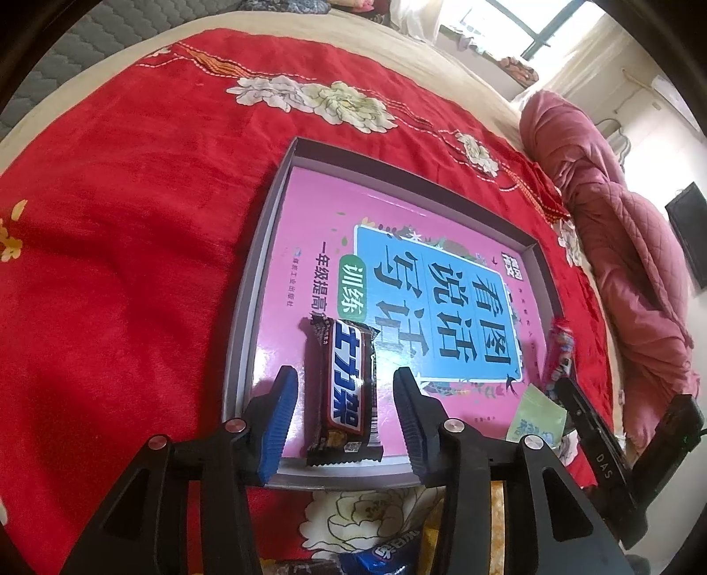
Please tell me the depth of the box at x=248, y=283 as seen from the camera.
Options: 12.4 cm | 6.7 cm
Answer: 12.4 cm
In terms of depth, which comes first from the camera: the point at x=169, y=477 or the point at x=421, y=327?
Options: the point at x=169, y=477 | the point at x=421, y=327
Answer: the point at x=169, y=477
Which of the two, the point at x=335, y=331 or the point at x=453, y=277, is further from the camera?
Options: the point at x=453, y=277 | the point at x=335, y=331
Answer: the point at x=453, y=277
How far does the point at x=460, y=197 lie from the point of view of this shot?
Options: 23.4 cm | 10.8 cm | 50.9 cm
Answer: 23.4 cm
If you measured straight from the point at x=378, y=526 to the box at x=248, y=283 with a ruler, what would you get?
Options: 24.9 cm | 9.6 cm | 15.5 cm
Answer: 15.5 cm
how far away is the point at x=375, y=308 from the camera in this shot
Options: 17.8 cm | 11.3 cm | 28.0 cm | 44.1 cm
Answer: 17.8 cm
